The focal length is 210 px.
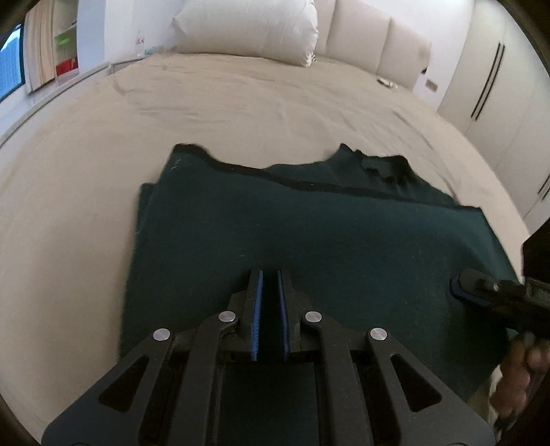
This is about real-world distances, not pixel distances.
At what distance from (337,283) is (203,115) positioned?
0.914ft

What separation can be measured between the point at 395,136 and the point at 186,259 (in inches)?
18.54

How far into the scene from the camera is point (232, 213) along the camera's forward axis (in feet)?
0.474

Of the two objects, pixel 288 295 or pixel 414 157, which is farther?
pixel 414 157

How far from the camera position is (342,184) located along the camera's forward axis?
0.201m

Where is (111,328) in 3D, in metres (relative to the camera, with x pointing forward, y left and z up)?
(0.092, 0.099, -0.068)

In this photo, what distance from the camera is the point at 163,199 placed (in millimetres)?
138

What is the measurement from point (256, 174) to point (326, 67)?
3.326 feet

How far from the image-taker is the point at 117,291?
107 mm

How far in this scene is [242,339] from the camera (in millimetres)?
66

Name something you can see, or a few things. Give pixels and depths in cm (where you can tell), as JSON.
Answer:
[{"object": "dark green garment", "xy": [309, 247], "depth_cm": 14.3}, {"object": "white pillow", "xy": [248, 28]}, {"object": "wide bed", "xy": [240, 102], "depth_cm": 32.0}]

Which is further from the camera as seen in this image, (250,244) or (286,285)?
(250,244)

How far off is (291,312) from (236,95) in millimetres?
383

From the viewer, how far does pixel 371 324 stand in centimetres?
10.9

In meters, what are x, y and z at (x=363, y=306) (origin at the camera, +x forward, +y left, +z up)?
(0.117, -0.059, -0.055)

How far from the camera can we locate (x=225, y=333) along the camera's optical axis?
6.8 cm

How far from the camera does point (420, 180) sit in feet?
0.787

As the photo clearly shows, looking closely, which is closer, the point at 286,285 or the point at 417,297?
the point at 286,285
